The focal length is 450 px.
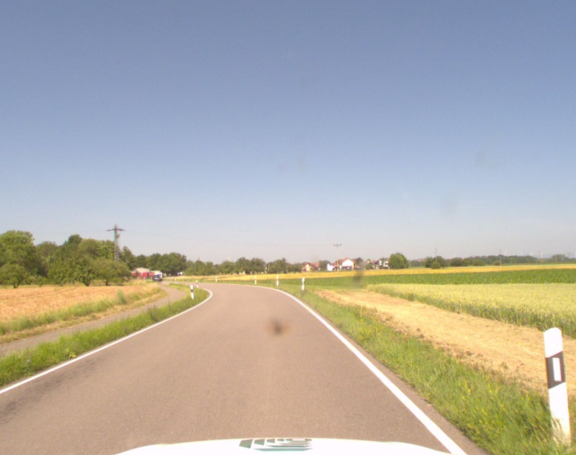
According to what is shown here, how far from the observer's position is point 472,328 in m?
15.1

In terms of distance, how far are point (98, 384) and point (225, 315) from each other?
1011 centimetres

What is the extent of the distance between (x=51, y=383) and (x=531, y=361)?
8974 millimetres

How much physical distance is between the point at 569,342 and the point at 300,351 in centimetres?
795

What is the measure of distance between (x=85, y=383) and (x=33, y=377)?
1.34 m

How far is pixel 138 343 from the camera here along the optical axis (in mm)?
10278

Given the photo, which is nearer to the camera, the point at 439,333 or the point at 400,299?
the point at 439,333

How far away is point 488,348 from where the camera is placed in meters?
10.7

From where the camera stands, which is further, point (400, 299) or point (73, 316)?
point (400, 299)

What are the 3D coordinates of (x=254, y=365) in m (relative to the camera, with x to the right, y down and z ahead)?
(-0.56, 2.20, 6.99)

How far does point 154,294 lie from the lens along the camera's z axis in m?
40.8

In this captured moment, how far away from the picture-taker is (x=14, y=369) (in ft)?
23.7

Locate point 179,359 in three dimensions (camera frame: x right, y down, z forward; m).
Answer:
(-1.97, 2.36, 7.79)

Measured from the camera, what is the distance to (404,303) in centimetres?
2700

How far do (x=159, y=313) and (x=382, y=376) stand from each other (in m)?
12.5

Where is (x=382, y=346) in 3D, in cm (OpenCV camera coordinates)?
(164, 207, 772)

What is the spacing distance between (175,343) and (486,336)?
340 inches

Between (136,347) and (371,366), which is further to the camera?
(136,347)

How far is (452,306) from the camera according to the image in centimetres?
2236

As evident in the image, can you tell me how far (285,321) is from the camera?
1311 cm

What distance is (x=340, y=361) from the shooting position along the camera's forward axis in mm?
7126

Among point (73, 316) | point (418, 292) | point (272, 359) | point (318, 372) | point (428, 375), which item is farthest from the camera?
point (418, 292)

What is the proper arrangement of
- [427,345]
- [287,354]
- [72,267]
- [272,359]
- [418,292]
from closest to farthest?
[272,359] → [287,354] → [427,345] → [418,292] → [72,267]
